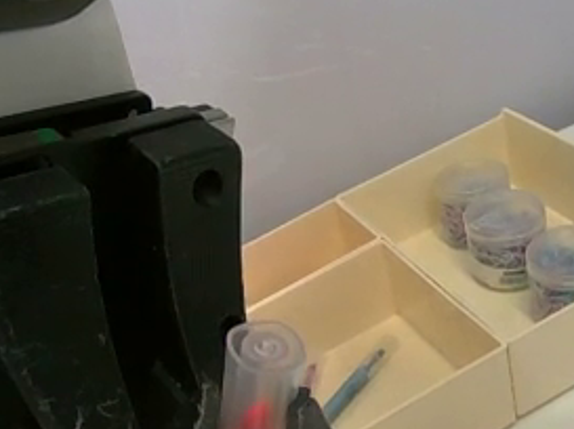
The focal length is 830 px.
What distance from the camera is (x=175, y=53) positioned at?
68.4 cm

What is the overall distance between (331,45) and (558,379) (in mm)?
364

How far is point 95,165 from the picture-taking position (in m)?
0.156

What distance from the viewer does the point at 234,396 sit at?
13.3 centimetres

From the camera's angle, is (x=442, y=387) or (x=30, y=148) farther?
(x=442, y=387)

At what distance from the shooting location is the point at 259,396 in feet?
0.427

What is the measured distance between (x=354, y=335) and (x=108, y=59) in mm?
455

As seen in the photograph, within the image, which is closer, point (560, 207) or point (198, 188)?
point (198, 188)

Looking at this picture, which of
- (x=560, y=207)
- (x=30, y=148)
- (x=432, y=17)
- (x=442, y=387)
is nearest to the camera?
(x=30, y=148)

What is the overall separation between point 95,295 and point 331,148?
63.4cm

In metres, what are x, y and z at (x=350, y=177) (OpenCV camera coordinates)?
(0.060, -0.033, 0.798)

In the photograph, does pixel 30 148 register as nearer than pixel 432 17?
Yes

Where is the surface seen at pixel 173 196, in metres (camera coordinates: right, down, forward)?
(-0.022, -0.003, 0.158)

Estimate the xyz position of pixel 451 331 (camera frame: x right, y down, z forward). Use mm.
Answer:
(108, 77, 536)

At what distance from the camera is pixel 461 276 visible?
0.607m

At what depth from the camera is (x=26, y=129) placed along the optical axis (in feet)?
0.504

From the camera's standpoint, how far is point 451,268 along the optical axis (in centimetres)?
61.8

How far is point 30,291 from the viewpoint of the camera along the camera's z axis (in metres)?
0.141

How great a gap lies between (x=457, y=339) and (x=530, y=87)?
1.252 feet

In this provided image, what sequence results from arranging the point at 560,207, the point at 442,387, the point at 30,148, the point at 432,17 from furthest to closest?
the point at 432,17 > the point at 560,207 > the point at 442,387 > the point at 30,148

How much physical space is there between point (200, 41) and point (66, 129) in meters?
0.543

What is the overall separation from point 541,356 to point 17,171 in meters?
0.402

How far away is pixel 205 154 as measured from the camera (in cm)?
16.2
